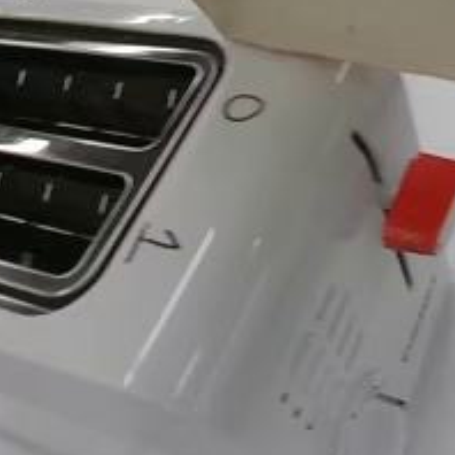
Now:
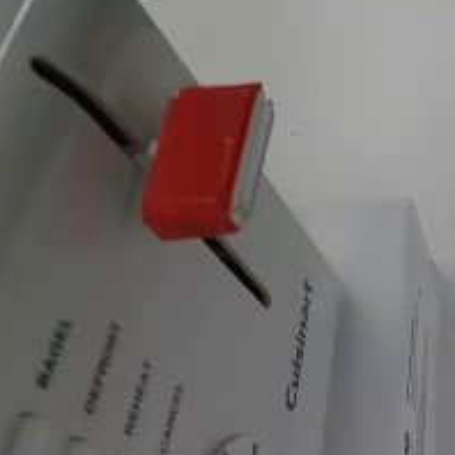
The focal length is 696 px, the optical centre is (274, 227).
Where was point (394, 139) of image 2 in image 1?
out of view
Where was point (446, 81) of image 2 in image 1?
out of view
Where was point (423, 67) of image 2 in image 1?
out of view
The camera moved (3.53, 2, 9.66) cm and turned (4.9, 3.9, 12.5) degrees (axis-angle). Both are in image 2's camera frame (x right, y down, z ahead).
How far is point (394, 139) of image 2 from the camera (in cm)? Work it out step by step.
Match in image 1: out of view, so can't triangulate
Estimated depth ≈ 37.4 cm
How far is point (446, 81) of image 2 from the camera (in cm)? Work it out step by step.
Match in image 1: out of view, so can't triangulate
Estimated depth ≈ 38.3 cm
